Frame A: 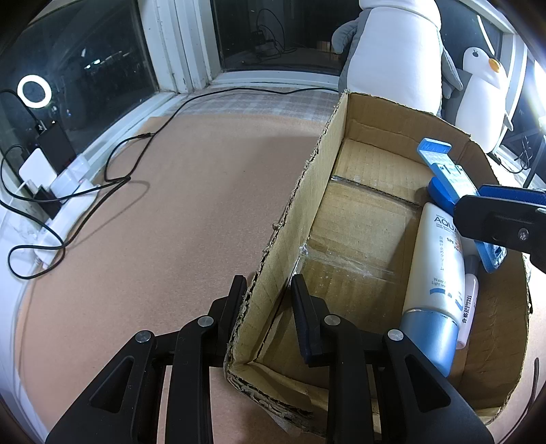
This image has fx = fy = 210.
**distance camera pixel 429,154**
Approx. 8.5 centimeters.

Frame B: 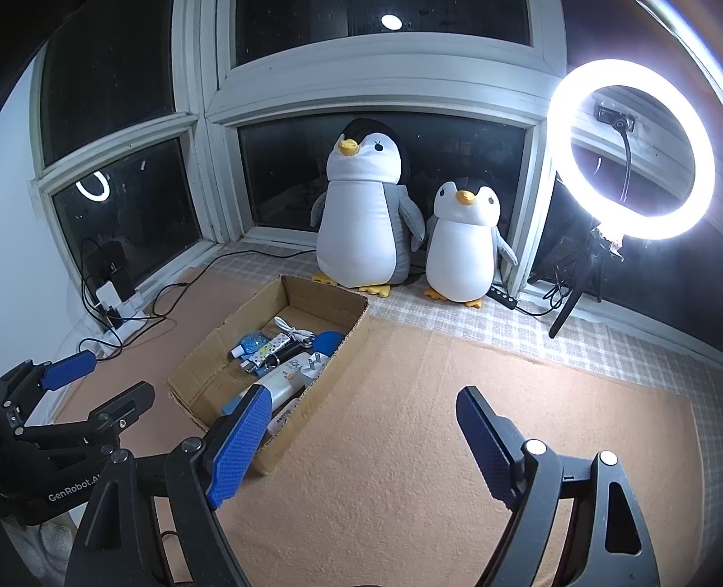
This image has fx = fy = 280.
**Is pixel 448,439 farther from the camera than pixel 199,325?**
No.

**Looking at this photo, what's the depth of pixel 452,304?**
Approx. 47.5 centimeters.

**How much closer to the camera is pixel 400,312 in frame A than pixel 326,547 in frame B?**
8.7 centimeters.

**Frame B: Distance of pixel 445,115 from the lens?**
Approx. 37.7 centimeters.

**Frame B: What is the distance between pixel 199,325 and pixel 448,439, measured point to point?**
Approx. 44.0 centimeters.

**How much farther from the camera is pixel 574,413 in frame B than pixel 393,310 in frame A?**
17.5 centimeters.

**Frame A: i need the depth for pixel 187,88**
Approx. 37.7 centimeters.

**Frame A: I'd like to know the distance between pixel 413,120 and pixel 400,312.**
Approx. 19.8 centimeters.

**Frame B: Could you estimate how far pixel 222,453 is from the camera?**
Approx. 6.9 centimeters.

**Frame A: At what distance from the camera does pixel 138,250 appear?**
Approx. 15.9 centimeters.

